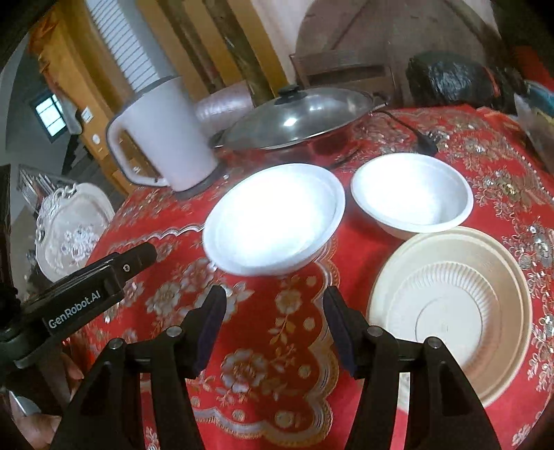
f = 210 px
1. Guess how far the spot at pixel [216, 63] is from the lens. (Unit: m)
0.63
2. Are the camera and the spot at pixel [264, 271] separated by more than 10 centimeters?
Yes.
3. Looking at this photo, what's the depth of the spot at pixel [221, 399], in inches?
6
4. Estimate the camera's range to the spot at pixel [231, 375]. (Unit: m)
0.17
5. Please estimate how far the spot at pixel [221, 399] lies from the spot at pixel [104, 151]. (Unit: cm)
133
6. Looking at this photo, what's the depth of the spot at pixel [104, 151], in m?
0.86
